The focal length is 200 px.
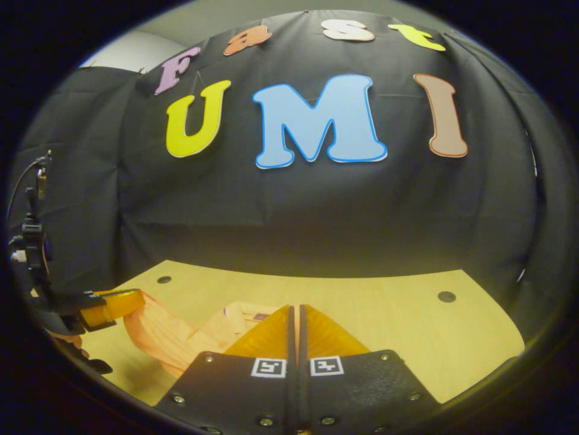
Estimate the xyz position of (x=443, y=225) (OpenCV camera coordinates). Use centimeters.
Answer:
(43.2, 2.2, 41.7)

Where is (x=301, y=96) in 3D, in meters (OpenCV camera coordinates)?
(0.032, -0.386, 0.447)

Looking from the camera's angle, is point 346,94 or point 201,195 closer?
point 346,94

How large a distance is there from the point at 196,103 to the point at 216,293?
2.277 feet

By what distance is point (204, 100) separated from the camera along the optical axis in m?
0.495

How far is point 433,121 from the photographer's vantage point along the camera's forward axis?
1.145 feet

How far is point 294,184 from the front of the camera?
19.32 inches

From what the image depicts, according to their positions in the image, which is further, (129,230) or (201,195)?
(129,230)

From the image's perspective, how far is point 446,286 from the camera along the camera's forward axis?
0.369 meters

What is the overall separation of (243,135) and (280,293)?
508 mm

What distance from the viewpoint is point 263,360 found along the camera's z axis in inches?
2.43

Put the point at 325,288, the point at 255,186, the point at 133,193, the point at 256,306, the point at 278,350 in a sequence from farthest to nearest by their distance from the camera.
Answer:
1. the point at 133,193
2. the point at 255,186
3. the point at 325,288
4. the point at 256,306
5. the point at 278,350

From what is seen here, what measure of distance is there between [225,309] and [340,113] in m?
0.602

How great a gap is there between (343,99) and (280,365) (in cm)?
57.2

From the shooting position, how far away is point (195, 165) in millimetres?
552

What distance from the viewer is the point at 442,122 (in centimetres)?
33.6

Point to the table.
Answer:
(391, 308)

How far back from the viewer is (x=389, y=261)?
1.559 feet
